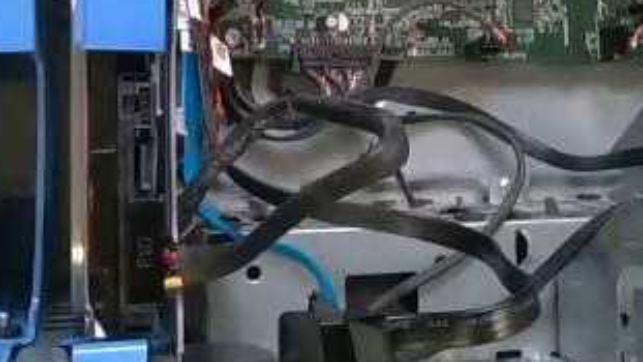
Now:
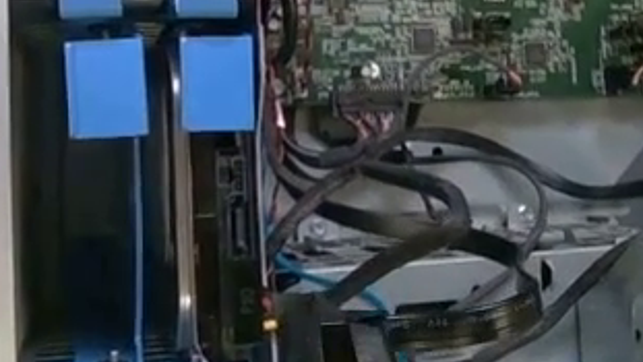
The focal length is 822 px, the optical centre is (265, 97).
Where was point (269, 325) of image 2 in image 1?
[173, 283]
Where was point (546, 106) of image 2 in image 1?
[535, 70]
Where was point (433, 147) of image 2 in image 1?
[406, 110]
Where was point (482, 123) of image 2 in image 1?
[463, 86]
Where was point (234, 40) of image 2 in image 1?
out of view
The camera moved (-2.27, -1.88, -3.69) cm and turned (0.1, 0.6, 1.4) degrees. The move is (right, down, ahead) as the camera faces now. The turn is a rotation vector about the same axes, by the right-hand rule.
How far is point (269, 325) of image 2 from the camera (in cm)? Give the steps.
Match in image 1: (173, 283)
Lens distortion: small
Corrected for the turn = (173, 283) rotated by (-0.1, -0.6, -1.4) degrees = (169, 287)
Disparity in x = 169 − 269 = -100 px
Pixels from centre = 169 − 265 = -96 px
Depth = (focal length × move right − pixels from centre × move ahead) / disparity = (822 × (-2.27) − (-96) × (-3.69)) / (-100) = (-1865.94 − 354.24) / (-100) = -2220.18 / (-100) = 22.2 cm
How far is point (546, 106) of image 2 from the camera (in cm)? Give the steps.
Match in image 1: (535, 70)
Lens distortion: small
Corrected for the turn = (535, 70) rotated by (-0.1, -0.6, -1.4) degrees = (525, 65)
Disparity in y = 65 − 106 = -41 px
Pixels from centre = 65 − 97 = -32 px
Depth = (focal length × move down − pixels from centre × move ahead) / disparity = (822 × (-1.88) − (-32) × (-3.69)) / (-41) = (-1545.36 − 118.08) / (-41) = -1663.44 / (-41) = 40.6 cm
